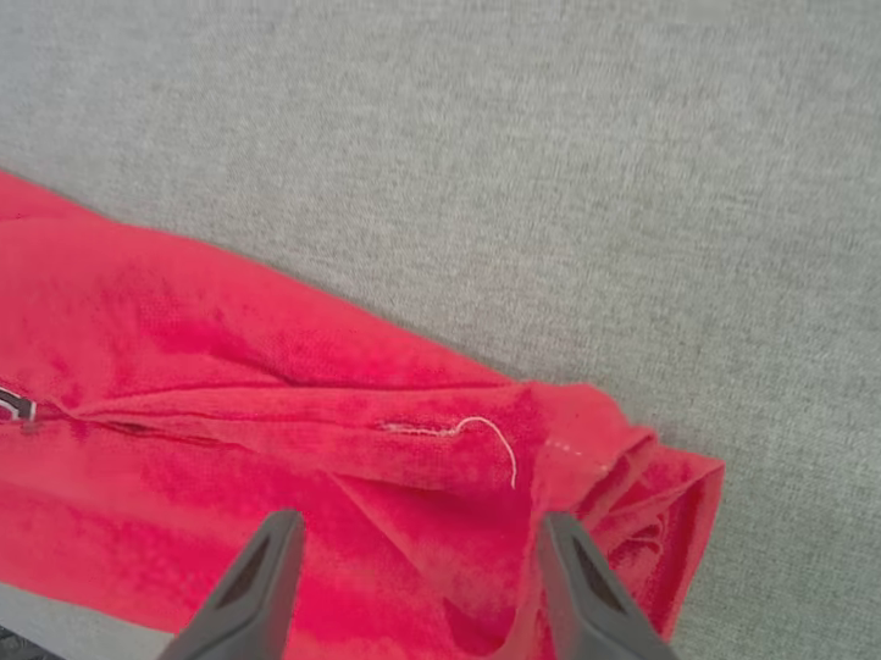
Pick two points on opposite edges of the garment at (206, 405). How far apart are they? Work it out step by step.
Real size ≈ 13.1 cm
Edges: (122, 618), (262, 264)
Size in the image = √((262 - 122)² + (618 - 264)²) = 381 px
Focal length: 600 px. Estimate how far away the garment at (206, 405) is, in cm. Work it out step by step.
Distance = focal length × real size / size in the image = 600 × 13.1 / 381 = 20.6 cm
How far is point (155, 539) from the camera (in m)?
0.21
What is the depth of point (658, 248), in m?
0.17
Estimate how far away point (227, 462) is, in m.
0.19
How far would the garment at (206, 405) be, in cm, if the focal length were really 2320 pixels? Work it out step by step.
Distance = focal length × real size / size in the image = 2320 × 13.1 / 381 = 79.8 cm
